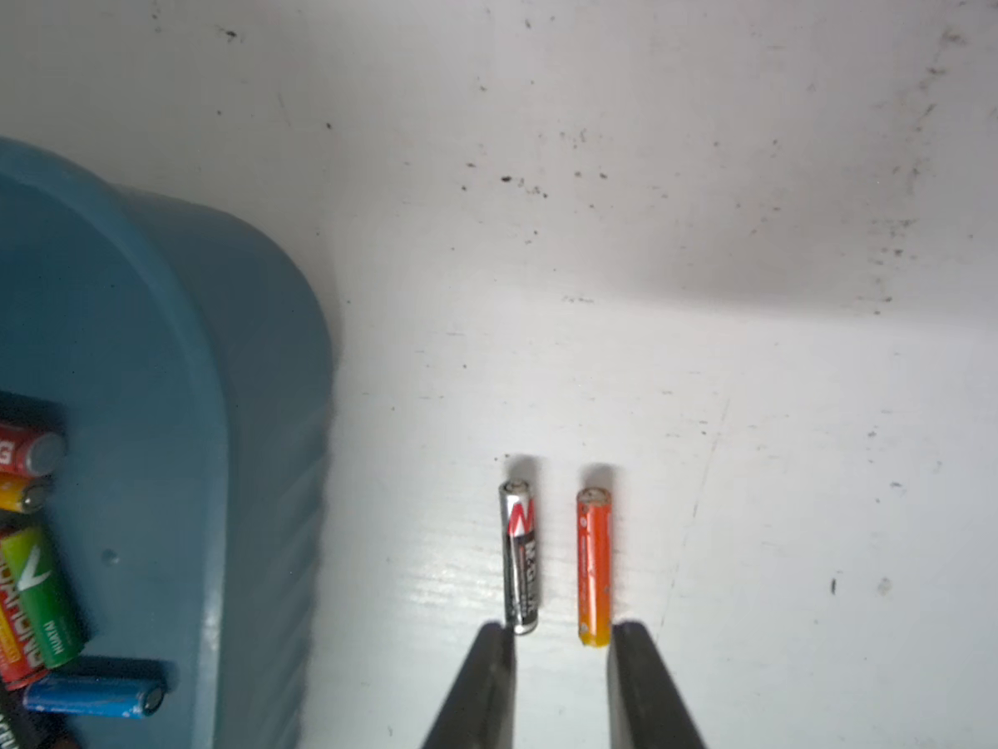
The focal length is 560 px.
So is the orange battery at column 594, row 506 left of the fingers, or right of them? Looks like right.
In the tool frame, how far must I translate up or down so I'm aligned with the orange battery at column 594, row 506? You'd move 22 mm down.
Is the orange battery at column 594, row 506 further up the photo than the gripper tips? Yes.
